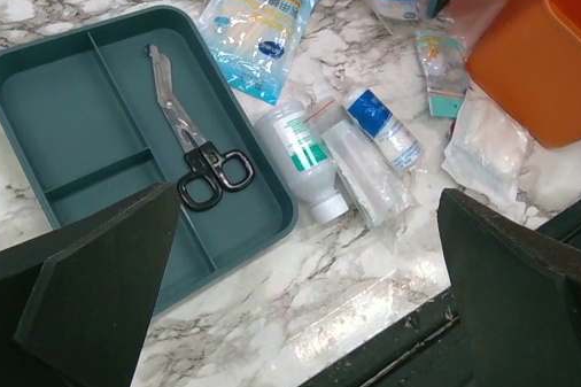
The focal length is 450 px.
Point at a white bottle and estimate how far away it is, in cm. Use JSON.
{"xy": [307, 159], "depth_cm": 35.2}
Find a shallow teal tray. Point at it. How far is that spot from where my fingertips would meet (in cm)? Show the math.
Where the fingertips would meet: at (302, 200), depth ≈ 14.9 cm
Shallow teal tray: at (21, 63), depth ≈ 33.3 cm
Forward = object depth - fingertip depth = 33.3 - 14.9 = 18.4 cm
Right of the fingertips ≈ -21.9 cm
Down from the fingertips ≈ -7.8 cm
Straight-line distance = sqrt(forward^2 + right^2 + down^2) = sqrt(18.4^2 + (-21.9)^2 + (-7.8)^2) = 29.6 cm
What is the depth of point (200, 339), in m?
0.324
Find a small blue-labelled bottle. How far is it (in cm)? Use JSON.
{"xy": [382, 125], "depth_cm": 40.7}
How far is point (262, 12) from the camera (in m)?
0.417
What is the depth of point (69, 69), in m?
0.352
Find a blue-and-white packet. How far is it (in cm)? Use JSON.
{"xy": [262, 6], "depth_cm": 41.9}
